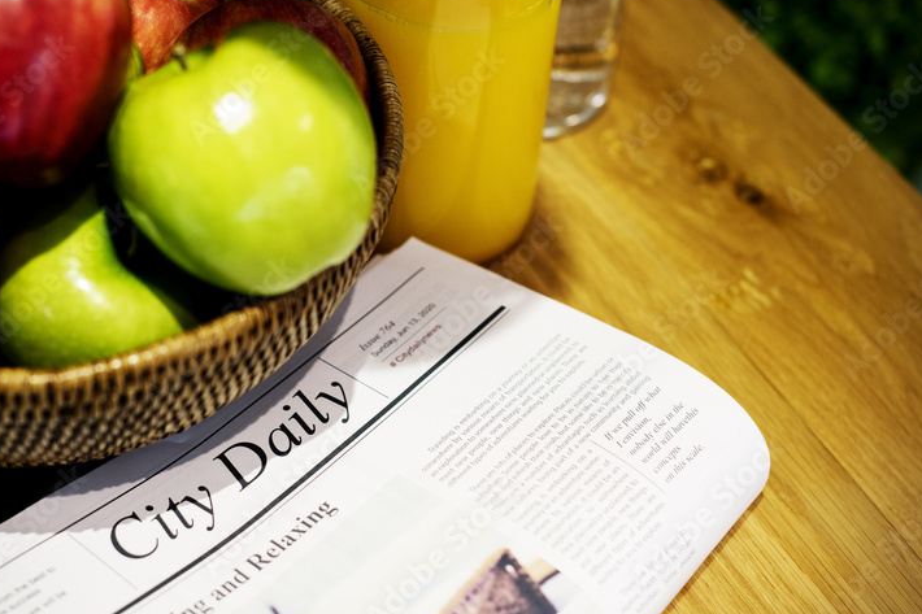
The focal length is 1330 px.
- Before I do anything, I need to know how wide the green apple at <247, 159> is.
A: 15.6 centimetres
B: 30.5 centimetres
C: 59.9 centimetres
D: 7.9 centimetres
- D: 7.9 centimetres
